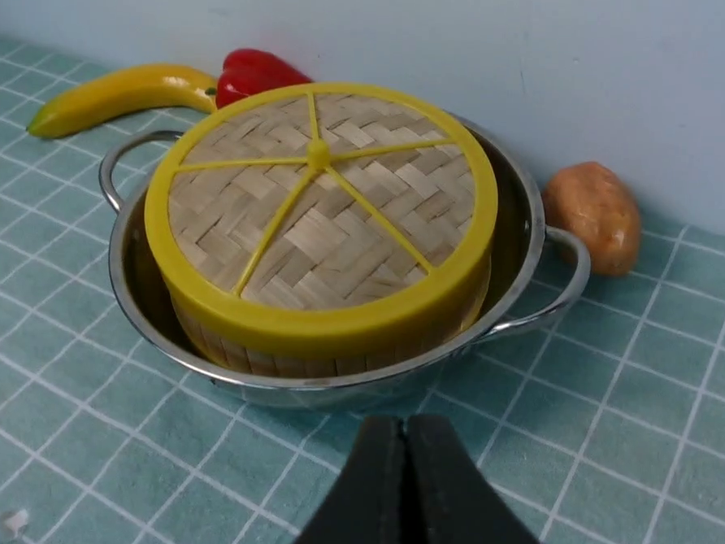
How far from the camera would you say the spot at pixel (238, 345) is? 0.42m.
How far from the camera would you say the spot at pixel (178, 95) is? 0.70m.
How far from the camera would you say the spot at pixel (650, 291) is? 0.49m.
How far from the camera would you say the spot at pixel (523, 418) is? 0.44m.
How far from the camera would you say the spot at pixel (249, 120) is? 0.50m.
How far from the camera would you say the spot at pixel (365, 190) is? 0.44m.
